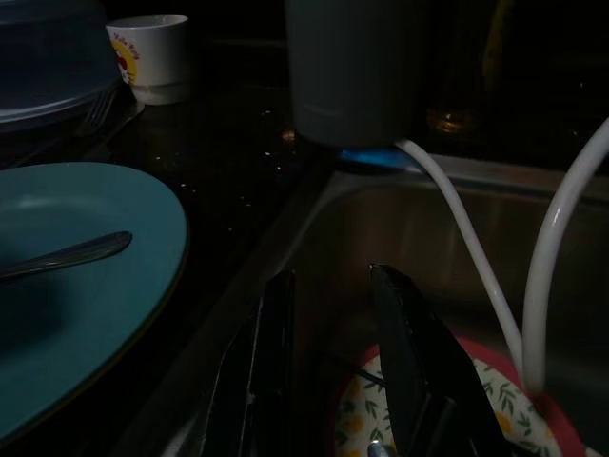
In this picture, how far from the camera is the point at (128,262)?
I'd say 0.204 m.
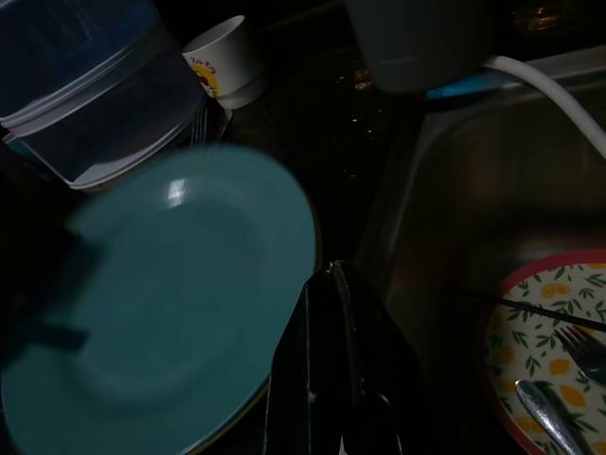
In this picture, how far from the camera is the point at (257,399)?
I'd say 0.149 m.
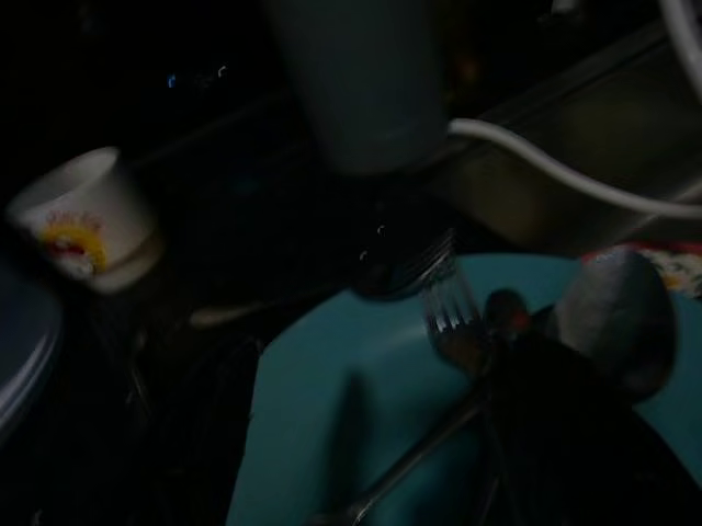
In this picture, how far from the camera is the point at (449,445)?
I'd say 0.167 m.
